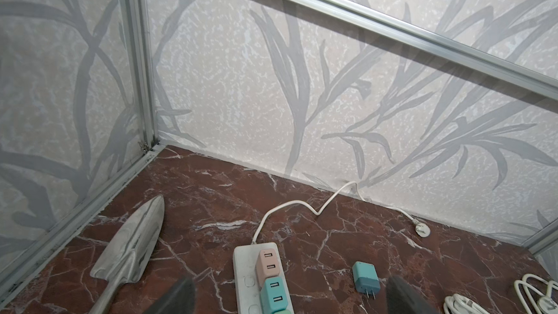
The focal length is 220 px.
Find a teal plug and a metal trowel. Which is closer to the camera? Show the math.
Teal plug: pixel (367, 283), depth ≈ 40.5 cm
Metal trowel: pixel (121, 264), depth ≈ 32.4 cm
Compare the depths: 32.4 < 40.5
Closer to the camera: metal trowel
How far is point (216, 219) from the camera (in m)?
0.449
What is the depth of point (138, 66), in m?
0.486
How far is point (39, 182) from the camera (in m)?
0.361
